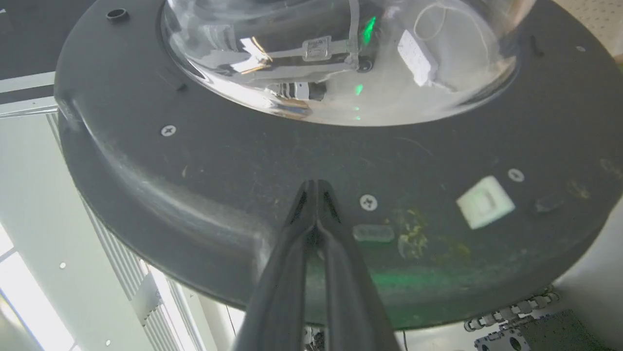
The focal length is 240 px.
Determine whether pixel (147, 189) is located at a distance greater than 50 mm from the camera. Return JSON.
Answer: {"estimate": true}
